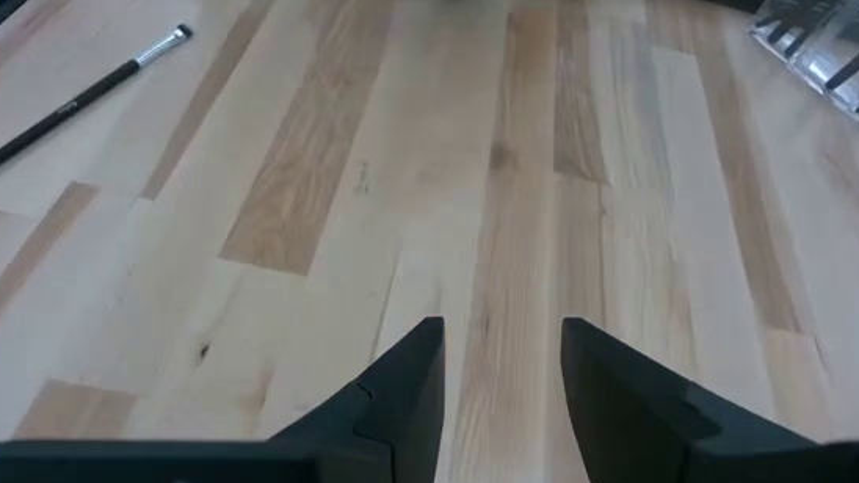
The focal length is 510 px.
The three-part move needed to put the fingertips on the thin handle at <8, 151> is 24.4 cm left, 1.0 cm up and 16.8 cm forward.
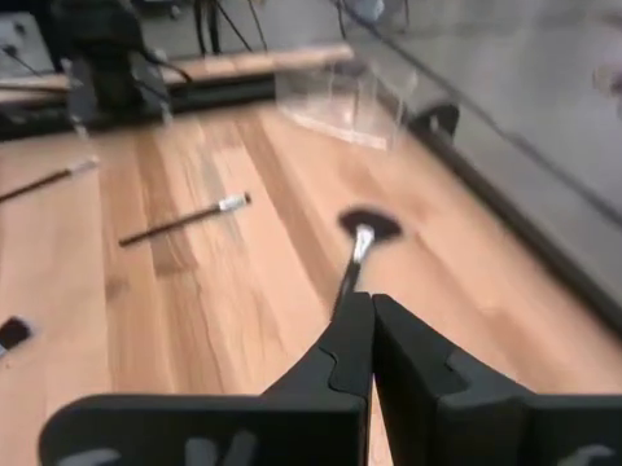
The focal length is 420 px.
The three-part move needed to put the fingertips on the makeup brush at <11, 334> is 26.4 cm left, 13.4 cm down and 18.4 cm forward.
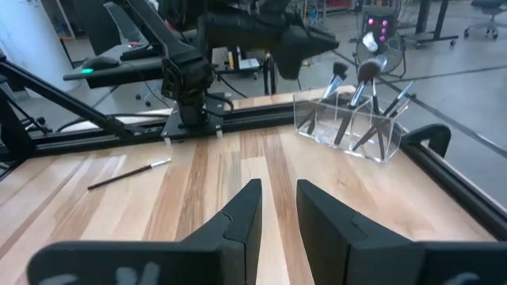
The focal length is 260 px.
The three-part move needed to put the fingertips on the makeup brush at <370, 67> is 17.4 cm right, 2.6 cm up and 33.1 cm forward.
